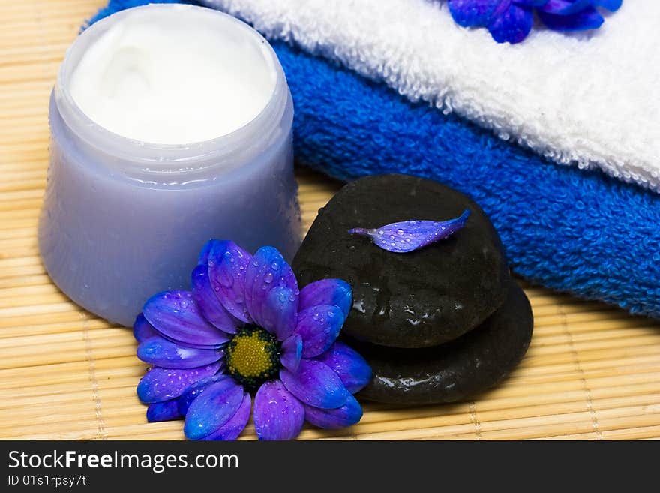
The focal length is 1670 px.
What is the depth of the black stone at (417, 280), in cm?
43.5
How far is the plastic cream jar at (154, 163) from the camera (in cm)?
45.4
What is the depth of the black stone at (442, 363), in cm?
44.4
